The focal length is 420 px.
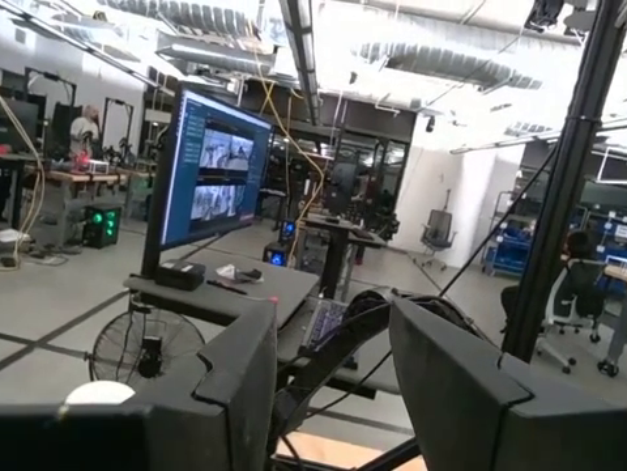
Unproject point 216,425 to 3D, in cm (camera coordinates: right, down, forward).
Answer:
(-1.2, 2.4, 5.3)

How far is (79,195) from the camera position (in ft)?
16.353

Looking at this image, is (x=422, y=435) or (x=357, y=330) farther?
(x=357, y=330)

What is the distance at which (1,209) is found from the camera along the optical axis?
14.517 feet

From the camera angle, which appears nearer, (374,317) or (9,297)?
(374,317)

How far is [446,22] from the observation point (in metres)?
4.115

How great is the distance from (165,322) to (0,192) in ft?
11.842

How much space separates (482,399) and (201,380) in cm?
4.3

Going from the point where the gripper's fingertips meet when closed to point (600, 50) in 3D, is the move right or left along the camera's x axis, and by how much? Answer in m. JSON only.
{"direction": "right", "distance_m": 0.395}

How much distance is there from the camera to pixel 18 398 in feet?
6.832

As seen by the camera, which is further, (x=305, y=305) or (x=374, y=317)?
(x=305, y=305)

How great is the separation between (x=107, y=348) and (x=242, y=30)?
12.066 ft

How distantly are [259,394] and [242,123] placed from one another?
1.401 m

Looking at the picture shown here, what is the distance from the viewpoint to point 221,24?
4.463 metres

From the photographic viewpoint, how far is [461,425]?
7.1cm

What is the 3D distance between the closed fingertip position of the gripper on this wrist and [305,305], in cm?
144.4

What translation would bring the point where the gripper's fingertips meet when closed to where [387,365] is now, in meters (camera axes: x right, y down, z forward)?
(0.193, 0.331, 1.037)

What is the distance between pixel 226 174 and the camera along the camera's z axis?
1.381m

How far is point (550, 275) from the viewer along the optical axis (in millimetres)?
644

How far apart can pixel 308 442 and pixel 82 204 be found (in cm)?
511.0

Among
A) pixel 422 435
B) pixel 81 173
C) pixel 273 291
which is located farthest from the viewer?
pixel 81 173

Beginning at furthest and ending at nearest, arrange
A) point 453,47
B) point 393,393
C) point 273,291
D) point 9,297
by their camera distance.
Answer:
point 453,47 → point 9,297 → point 273,291 → point 393,393

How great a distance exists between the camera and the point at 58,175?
4555mm

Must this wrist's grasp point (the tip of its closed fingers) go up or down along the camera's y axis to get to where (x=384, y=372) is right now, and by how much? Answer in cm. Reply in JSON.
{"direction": "down", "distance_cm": 33.8}

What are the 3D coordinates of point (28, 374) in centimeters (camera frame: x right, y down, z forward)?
(-162.7, 79.3, 229.7)

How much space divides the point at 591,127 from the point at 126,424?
73.1cm

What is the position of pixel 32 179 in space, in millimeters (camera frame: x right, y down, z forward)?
(-3100, -611, 4469)
